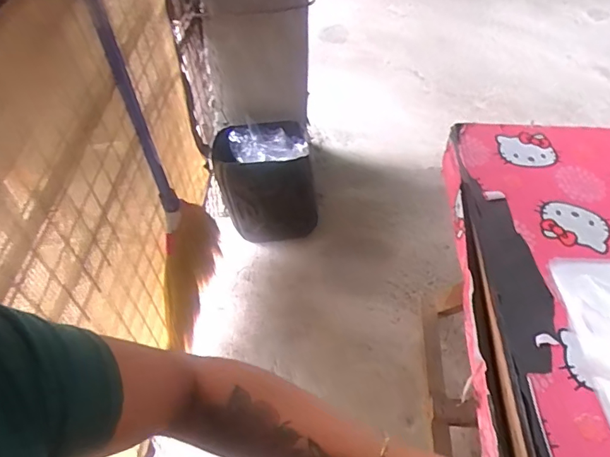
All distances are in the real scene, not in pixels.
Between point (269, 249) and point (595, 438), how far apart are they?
134.2cm

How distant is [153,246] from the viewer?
1.099 meters

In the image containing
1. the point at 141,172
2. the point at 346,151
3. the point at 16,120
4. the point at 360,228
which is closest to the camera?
the point at 16,120

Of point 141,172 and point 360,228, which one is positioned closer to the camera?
point 141,172

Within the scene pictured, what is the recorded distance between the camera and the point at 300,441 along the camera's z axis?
36.5 cm

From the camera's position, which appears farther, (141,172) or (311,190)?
(311,190)

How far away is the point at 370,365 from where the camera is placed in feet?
4.414

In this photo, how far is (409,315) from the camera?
152.6 cm

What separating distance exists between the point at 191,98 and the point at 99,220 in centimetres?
59.2

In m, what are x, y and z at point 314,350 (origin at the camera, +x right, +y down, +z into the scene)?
(0.026, 0.351, 1.406)

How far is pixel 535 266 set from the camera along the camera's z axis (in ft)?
1.847

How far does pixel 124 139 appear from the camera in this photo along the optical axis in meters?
0.912

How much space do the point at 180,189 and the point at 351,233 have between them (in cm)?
69.6

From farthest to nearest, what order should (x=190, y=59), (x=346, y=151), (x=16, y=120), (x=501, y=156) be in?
(x=346, y=151) → (x=190, y=59) → (x=501, y=156) → (x=16, y=120)

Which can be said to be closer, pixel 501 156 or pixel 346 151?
pixel 501 156

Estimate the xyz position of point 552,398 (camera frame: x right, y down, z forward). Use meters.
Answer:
(0.235, 0.161, 0.464)

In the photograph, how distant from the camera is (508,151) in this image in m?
0.691

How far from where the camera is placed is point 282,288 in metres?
1.628

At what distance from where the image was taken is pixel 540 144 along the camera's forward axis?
0.705m

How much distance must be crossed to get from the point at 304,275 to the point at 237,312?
0.263m

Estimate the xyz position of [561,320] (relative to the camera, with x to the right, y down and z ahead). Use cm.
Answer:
(27.2, 9.8, 51.9)

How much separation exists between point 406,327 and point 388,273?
0.218 metres

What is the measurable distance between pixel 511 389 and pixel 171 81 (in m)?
0.991
